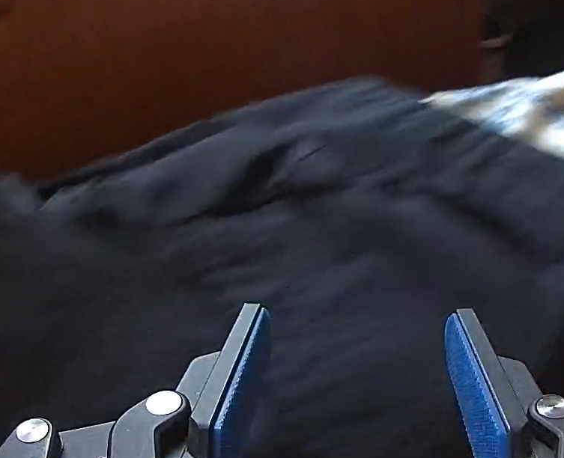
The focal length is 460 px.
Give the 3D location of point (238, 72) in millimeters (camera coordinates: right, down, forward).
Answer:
(-74, -247, 703)

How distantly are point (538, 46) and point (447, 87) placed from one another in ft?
1.113

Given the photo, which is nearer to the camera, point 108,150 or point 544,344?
point 544,344

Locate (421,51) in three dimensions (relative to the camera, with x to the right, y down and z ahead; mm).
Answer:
(268, -352, 832)

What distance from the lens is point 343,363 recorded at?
0.161 m

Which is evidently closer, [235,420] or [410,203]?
[235,420]

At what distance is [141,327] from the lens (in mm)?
177

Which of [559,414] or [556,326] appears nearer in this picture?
[559,414]

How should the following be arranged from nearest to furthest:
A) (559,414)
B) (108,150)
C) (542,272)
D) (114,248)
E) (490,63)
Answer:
(559,414) < (542,272) < (114,248) < (108,150) < (490,63)

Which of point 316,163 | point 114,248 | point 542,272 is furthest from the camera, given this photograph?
point 316,163

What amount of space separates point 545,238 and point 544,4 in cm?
105.4

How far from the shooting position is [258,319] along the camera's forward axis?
0.108m

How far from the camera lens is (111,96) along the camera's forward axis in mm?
634

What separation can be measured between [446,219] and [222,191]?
0.105 metres

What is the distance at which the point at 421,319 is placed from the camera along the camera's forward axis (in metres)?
0.164

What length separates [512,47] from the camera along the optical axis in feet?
3.373

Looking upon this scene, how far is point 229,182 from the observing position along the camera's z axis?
22.2 centimetres

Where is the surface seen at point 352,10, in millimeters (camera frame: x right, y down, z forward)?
(111, -373, 718)

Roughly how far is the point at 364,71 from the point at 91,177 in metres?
0.683

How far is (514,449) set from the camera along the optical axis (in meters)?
0.064

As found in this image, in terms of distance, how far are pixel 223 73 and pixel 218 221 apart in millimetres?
542

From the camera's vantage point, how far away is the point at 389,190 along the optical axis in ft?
0.698

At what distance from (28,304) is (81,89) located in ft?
1.731
